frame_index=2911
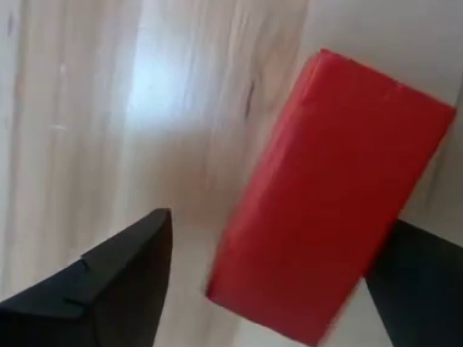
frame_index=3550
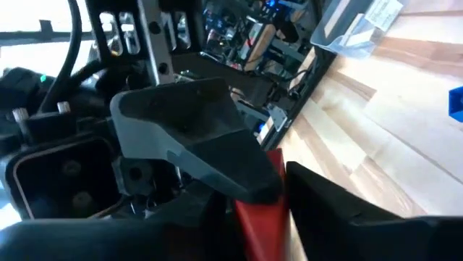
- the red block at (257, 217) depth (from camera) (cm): 7
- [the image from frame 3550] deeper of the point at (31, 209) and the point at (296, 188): point at (31, 209)
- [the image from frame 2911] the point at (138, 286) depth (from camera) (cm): 8
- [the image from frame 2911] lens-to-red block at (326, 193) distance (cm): 8
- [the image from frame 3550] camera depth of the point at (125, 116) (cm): 10
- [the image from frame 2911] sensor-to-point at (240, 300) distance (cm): 9
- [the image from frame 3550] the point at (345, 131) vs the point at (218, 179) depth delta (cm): 35
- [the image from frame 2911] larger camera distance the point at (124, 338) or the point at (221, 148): point at (221, 148)
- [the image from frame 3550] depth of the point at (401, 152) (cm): 30
